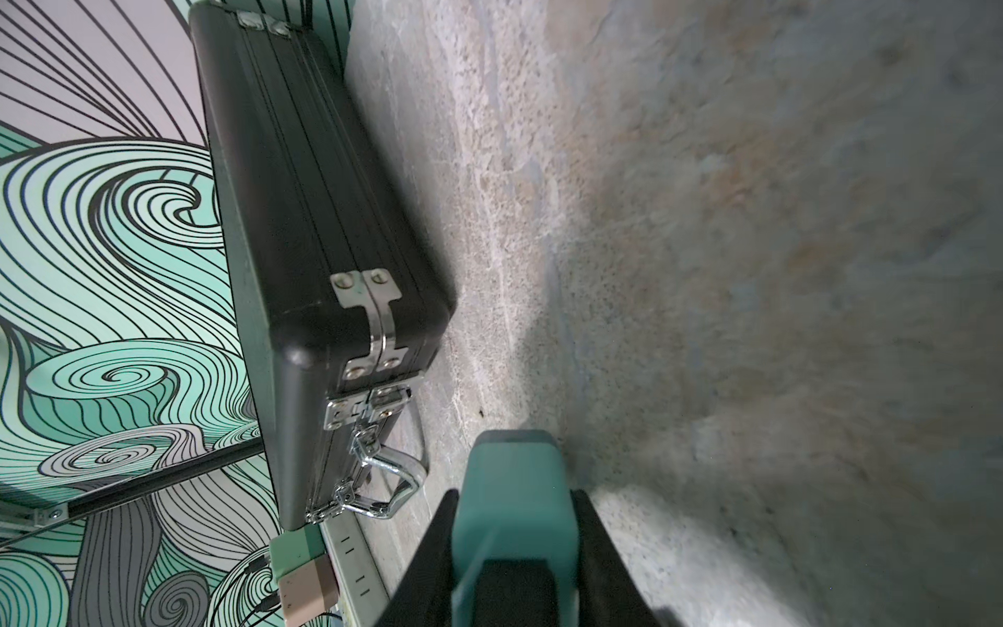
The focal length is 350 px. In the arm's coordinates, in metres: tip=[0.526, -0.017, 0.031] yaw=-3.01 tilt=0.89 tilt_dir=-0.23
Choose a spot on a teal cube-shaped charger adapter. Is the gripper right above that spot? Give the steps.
Teal cube-shaped charger adapter: pixel (512, 526)
Going straight down, the gripper lands at: (574, 470)
Gap right in the image ≈ 0.019 m, after correcting for the viewing angle (in raw pixels, the point is left of the landing spot)
Gap up in the image ≈ 0.018 m, after correcting for the viewing angle (in raw pixels, the point is below the landing spot)
Image right, in the arm's axes = (cos(yaw), sin(yaw)) = (cos(-3.01), sin(-3.01)) = (-0.991, -0.131)
Image up, in the arm's axes = (-sin(yaw), cos(yaw)) = (0.131, -0.991)
Move = gap right × image right + gap up × image up = 0.019 × (-0.991, -0.131) + 0.018 × (0.131, -0.991) = (-0.016, -0.020) m
Goal = tip + move = (0.526, -0.017) + (-0.016, -0.020) = (0.510, -0.037) m
Distance to move = √((-0.016)² + (-0.020)²) = 0.026 m
Lined up (within 0.02 m)? 0.026 ≥ 0.02, so no
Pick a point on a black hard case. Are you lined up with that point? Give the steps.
Black hard case: pixel (303, 217)
Going straight down, the gripper lands at: (574, 470)
Gap right in the image ≈ -0.086 m
Gap up in the image ≈ 0.075 m
Image right, in the arm's axes = (cos(yaw), sin(yaw)) = (cos(-3.01), sin(-3.01)) = (-0.991, -0.131)
Image up, in the arm's axes = (-sin(yaw), cos(yaw)) = (0.131, -0.991)
Move = gap right × image right + gap up × image up = -0.086 × (-0.991, -0.131) + 0.075 × (0.131, -0.991) = (0.095, -0.063) m
Goal = tip + move = (0.526, -0.017) + (0.095, -0.063) = (0.621, -0.080) m
Distance to move = √(0.095² + (-0.063)²) = 0.114 m
Lined up (within 0.02 m)? 0.114 ≥ 0.02, so no
